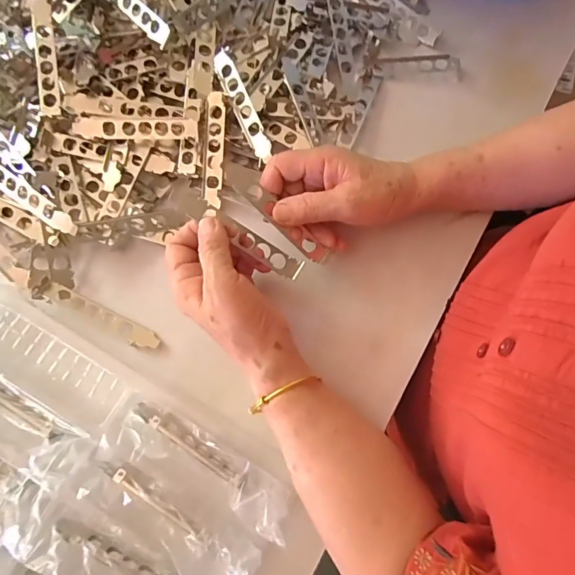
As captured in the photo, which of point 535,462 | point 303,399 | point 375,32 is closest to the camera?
point 535,462

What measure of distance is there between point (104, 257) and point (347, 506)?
1.055 feet

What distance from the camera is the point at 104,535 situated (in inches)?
13.50

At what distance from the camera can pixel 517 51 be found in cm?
45.9

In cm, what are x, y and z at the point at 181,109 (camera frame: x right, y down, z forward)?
(-10.2, -17.3, 41.6)

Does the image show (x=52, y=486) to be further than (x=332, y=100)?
No

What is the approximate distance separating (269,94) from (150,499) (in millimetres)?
394

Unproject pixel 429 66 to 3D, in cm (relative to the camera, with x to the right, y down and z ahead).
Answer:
(15.6, -23.6, 43.8)

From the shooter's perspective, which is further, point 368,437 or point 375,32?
point 375,32

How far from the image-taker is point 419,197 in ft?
1.171

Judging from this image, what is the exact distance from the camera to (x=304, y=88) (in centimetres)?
42.0

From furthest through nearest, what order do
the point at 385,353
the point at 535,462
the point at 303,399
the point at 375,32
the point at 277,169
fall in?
1. the point at 375,32
2. the point at 385,353
3. the point at 277,169
4. the point at 303,399
5. the point at 535,462

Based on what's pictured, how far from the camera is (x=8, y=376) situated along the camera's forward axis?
0.363 meters

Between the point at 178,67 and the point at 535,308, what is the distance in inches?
15.98

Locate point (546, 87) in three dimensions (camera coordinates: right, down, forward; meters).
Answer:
(0.290, -0.222, 0.440)

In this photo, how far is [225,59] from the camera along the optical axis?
0.409m

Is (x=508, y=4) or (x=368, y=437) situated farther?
(x=508, y=4)

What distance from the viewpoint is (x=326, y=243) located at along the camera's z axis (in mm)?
371

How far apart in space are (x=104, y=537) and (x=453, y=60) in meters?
0.576

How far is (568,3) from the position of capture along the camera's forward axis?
1.537ft

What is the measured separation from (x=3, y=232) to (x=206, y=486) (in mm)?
309

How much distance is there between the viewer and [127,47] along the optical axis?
43.4 cm

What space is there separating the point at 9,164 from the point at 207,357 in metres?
0.257
